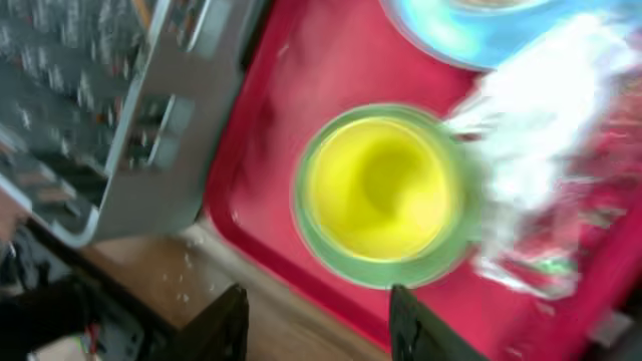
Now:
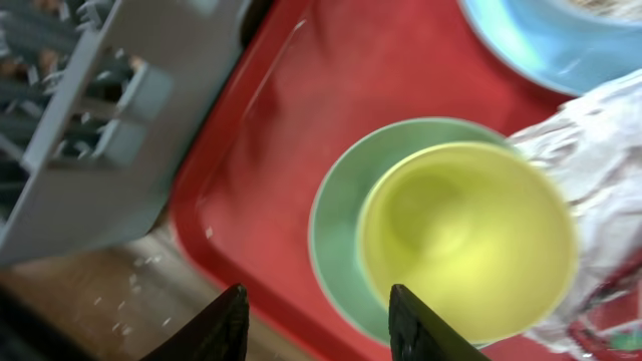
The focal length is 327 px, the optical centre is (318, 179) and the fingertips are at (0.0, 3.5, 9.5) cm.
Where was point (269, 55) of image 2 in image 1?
[263, 76]
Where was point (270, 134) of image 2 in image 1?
[271, 137]
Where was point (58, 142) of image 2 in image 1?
[125, 157]
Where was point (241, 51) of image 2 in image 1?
[243, 75]
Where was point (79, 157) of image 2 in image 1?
[139, 167]
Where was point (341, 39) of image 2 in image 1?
[316, 55]
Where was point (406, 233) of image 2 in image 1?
[378, 198]
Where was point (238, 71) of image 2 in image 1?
[242, 91]
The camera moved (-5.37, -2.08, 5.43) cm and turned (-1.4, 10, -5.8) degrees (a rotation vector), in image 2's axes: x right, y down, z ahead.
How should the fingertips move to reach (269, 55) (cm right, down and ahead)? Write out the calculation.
In image 1: (263, 76)
Lens distortion: small
With the camera's turn undone = (263, 76) rotated by (1.4, -10, 5.8) degrees = (213, 54)
Shift in x = 213 - 269 = -56 px
Pixels from centre = 213 - 318 = -105 px
Depth = (focal length × move right - pixels from centre × move ahead) / shift = (327 × (-5.37) - (-105) × 5.43) / (-56) = (-1755.99 - (-570.15)) / (-56) = -1185.84 / (-56) = 21.2 cm
Right of the camera = (x - centre x) × depth / focal length = (269 - 318) × 21.2 / 327 = -3.2 cm
Down from the camera = (y - centre y) × depth / focal length = (55 - 179) × 21.2 / 327 = -8.0 cm
From the fingertips = (right, down, depth) - fingertips = (-3.2, -8.0, 21.2) - (0.0, 3.5, 9.5) = (-3.2, -11.5, 11.7) cm
Between the fingers? no
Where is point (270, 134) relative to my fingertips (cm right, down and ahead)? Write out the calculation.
In image 1: (271, 137)
Lens distortion: small
With the camera's turn undone = (271, 137) rotated by (1.4, -10, 5.8) degrees = (216, 119)
Shift in x = 216 - 270 = -54 px
Pixels from centre = 216 - 318 = -102 px
Depth = (focal length × move right - pixels from centre × move ahead) / shift = (327 × (-5.37) - (-102) × 5.43) / (-54) = (-1755.99 - (-553.86)) / (-54) = -1202.13 / (-54) = 22.3 cm
Right of the camera = (x - centre x) × depth / focal length = (270 - 318) × 22.3 / 327 = -3.3 cm
Down from the camera = (y - centre y) × depth / focal length = (134 - 179) × 22.3 / 327 = -3.1 cm
From the fingertips = (right, down, depth) - fingertips = (-3.3, -3.1, 22.3) - (0.0, 3.5, 9.5) = (-3.3, -6.6, 12.8) cm
Between the fingers? no
